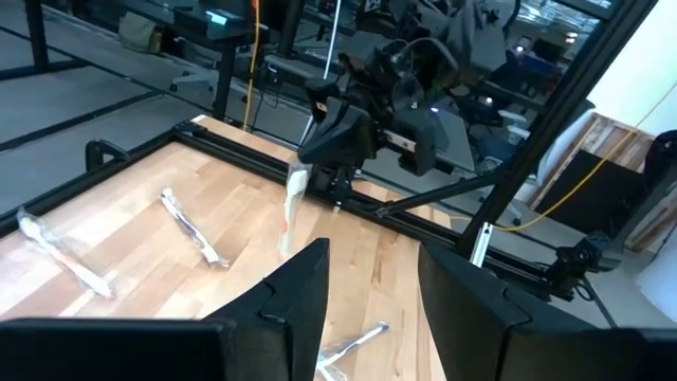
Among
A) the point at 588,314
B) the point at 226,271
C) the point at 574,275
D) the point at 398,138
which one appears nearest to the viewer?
the point at 398,138

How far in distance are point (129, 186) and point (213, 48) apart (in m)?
1.64

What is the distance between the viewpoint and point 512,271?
80.6cm

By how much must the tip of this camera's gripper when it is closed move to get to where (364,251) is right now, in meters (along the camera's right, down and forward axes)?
(0.037, 0.101, 0.607)

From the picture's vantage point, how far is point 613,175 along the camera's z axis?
308.3cm

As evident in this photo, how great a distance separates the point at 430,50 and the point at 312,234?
0.45 meters

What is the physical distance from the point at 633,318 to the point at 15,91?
14.885ft

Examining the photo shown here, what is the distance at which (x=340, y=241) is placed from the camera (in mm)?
715

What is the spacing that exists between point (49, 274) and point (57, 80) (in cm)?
281.4

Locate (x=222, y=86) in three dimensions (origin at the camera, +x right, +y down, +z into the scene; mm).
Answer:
(-816, -738, 2338)

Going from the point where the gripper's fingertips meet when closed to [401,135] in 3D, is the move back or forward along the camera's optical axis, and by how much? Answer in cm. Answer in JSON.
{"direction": "forward", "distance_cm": 23.6}

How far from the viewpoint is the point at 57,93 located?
2.37 m

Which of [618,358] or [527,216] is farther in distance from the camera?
[527,216]

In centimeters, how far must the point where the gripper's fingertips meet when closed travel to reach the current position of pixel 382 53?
27.6

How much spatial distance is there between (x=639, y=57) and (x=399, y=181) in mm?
2147

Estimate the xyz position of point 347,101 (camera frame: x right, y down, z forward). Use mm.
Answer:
(6, -102, 376)

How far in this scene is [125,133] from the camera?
7.472 ft

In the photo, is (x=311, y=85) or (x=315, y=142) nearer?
(x=315, y=142)

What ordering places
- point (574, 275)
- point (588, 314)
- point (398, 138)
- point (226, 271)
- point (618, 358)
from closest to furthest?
point (618, 358) < point (398, 138) < point (226, 271) < point (574, 275) < point (588, 314)

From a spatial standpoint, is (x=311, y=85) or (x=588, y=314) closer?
(x=311, y=85)

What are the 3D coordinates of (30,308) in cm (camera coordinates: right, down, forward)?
(-37.9, 13.9, 41.3)

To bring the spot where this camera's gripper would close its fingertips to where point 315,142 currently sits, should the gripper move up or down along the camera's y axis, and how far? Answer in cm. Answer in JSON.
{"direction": "up", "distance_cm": 7.2}

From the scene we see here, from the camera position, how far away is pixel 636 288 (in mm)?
2871

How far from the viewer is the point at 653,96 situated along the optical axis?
272.5 cm

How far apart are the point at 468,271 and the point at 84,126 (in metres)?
2.74

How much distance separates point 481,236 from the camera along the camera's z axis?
0.74m

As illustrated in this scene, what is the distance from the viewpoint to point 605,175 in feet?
10.17
